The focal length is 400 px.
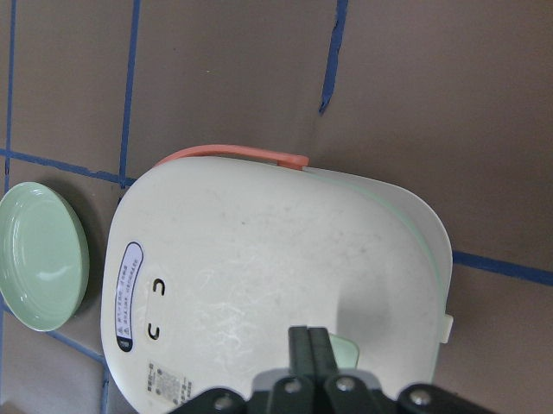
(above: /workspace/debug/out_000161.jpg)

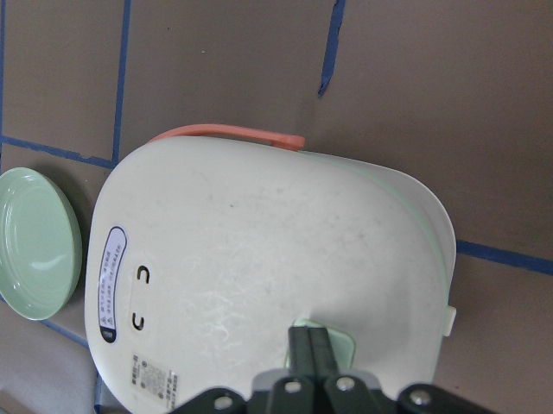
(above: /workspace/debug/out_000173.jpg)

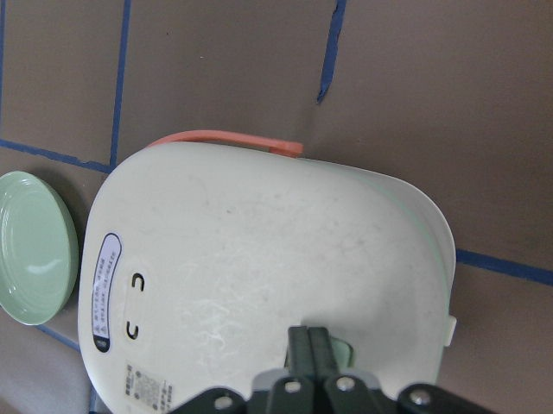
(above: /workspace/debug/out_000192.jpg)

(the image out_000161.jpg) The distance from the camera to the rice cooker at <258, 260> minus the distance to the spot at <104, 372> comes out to -33.9 cm.
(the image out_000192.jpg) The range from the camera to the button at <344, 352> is 14.8 cm.
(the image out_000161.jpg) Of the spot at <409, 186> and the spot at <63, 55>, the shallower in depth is the spot at <409, 186>.
